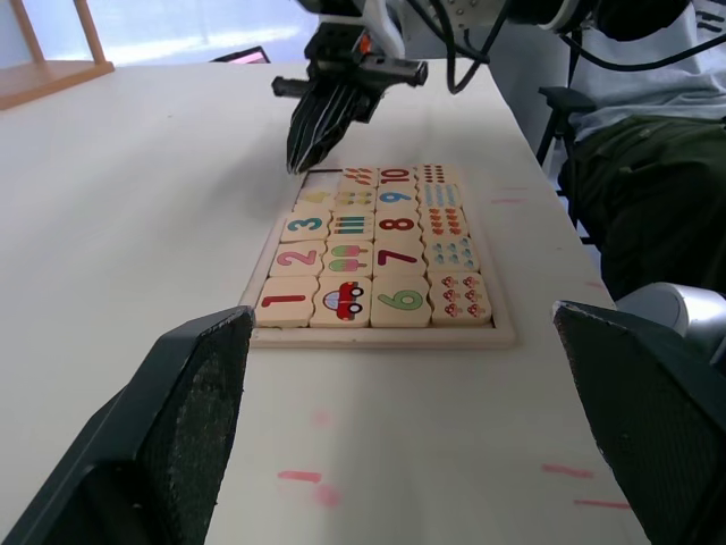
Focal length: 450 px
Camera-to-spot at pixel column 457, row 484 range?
14.9 centimetres or so.

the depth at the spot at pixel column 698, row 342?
I'd estimate 35.6 centimetres.

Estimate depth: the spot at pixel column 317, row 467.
15.6 centimetres, roughly.

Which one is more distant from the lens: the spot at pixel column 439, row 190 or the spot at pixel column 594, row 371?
The spot at pixel column 439, row 190, I'd say.

